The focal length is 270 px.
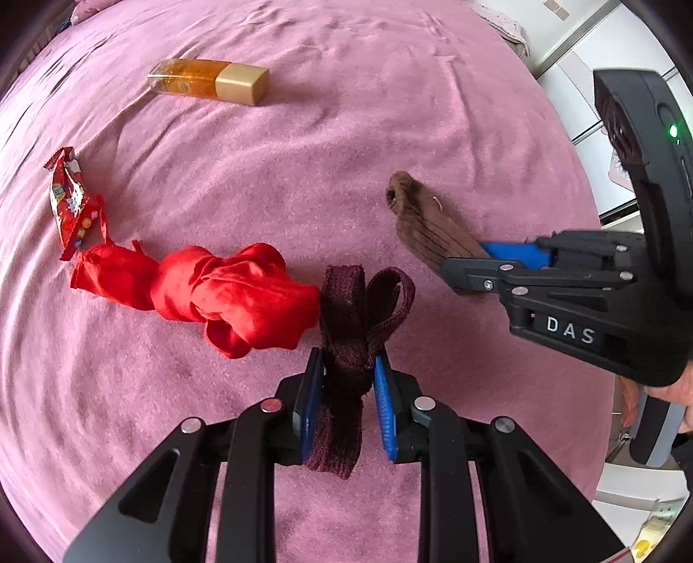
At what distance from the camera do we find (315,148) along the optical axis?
169mm

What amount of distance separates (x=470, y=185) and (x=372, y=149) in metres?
0.09

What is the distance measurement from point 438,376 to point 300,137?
0.628ft

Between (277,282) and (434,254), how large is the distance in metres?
0.10

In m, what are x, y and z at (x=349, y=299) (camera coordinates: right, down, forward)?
(0.001, 0.003, 0.099)

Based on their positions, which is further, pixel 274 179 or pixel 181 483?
pixel 274 179

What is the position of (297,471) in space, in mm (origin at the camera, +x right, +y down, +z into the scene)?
(-30, 106, 128)

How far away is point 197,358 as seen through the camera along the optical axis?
0.13 meters

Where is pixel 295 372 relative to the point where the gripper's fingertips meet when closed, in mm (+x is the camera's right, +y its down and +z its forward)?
(-29, 11, 11)

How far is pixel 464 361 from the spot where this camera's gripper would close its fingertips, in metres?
0.09

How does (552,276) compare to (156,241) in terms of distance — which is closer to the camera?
(552,276)

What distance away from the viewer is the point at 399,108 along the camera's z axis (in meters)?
0.20

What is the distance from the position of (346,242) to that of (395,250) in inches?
1.28

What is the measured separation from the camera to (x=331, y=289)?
10.0 centimetres

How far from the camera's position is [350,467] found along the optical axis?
101mm

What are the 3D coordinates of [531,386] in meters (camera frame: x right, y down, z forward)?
(0.156, 0.082, 0.177)

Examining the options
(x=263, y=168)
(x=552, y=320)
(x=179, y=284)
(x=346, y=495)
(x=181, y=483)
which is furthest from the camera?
(x=263, y=168)

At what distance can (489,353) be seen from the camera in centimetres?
17.1

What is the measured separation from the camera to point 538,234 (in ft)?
0.70

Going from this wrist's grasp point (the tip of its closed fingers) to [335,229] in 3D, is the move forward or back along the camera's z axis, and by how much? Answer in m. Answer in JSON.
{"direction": "forward", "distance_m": 0.031}

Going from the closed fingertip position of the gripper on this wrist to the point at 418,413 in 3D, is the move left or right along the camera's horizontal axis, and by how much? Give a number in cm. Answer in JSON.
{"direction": "right", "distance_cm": 2.1}

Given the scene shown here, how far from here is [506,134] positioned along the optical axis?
23.5 centimetres

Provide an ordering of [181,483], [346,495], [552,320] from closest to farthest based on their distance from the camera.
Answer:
[181,483]
[552,320]
[346,495]

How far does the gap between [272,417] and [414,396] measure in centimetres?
4.6

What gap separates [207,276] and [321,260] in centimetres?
7.8

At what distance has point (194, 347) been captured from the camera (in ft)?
0.43
